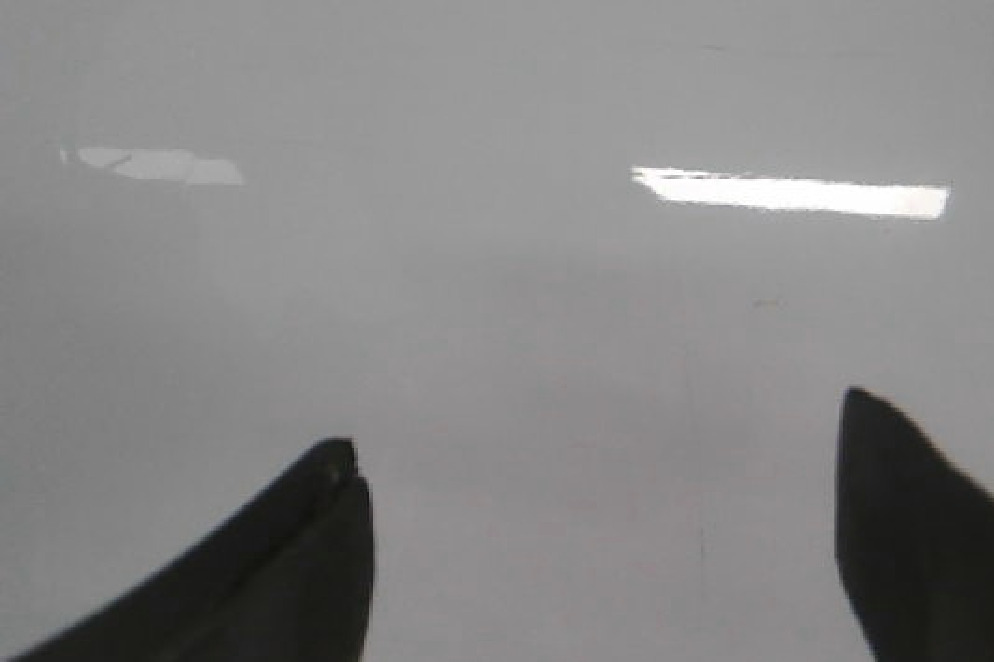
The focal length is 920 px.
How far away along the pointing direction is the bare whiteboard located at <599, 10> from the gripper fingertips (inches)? 11 inches
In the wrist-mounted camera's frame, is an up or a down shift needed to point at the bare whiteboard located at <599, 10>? up
